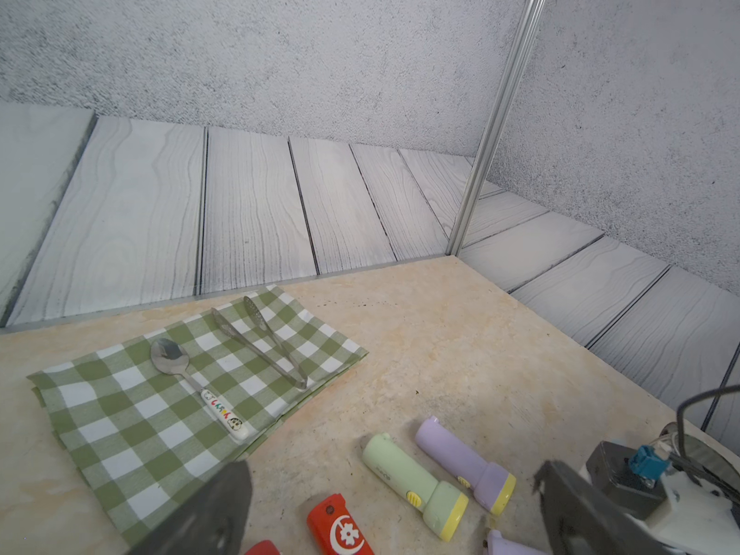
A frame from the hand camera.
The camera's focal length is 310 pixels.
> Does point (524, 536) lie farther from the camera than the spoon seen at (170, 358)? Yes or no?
No.
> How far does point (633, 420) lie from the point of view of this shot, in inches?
Estimated at 19.3 inches.
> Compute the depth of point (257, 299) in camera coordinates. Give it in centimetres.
Roughly 51.4 centimetres.
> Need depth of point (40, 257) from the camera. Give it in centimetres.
It's 40.0 centimetres away.
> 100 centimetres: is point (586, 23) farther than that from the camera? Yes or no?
No.
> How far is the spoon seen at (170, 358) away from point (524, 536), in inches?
Looks like 18.0 inches.
